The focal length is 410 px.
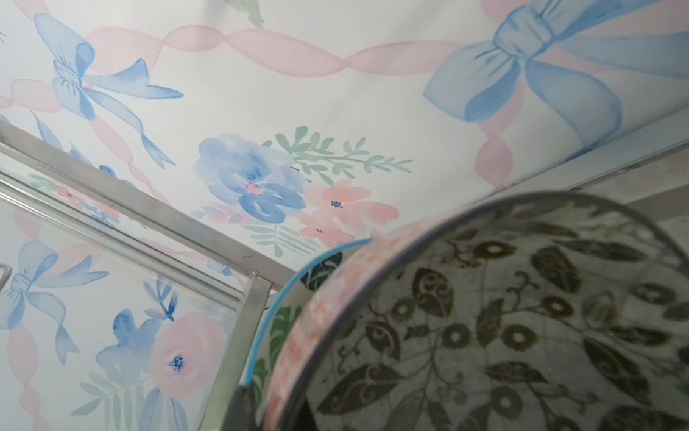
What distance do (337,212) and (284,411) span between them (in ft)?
1.255

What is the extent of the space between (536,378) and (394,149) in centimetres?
22.9

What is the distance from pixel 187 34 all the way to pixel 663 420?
325 mm

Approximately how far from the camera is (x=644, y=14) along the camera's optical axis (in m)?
0.226

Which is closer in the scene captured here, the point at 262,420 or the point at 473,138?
the point at 262,420

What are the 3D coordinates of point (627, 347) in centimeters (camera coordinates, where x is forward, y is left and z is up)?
(14.1, -8.0, -3.5)

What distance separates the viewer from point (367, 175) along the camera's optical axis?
15.43 inches

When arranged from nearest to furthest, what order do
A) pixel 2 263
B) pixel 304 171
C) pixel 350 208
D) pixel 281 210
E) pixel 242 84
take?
pixel 242 84 → pixel 304 171 → pixel 350 208 → pixel 281 210 → pixel 2 263

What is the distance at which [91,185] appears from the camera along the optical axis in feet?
0.646

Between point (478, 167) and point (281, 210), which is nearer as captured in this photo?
point (478, 167)

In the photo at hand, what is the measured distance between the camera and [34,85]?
40.9 centimetres

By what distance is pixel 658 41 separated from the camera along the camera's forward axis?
235 mm

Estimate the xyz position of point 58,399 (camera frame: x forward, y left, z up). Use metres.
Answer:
(0.622, 0.466, -0.282)

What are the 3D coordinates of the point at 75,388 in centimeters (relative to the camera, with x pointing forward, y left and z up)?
(64.0, 44.8, -27.1)

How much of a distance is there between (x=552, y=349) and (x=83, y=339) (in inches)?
29.55

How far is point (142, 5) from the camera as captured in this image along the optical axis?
28.6 cm

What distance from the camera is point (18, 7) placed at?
1.037 feet

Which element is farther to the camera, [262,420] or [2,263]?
[2,263]

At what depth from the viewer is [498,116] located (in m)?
0.299

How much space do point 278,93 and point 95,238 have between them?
1.860 ft

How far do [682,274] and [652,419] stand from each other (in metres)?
0.044

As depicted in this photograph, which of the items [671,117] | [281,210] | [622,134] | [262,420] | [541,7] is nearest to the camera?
[262,420]

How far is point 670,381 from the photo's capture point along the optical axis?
0.456ft
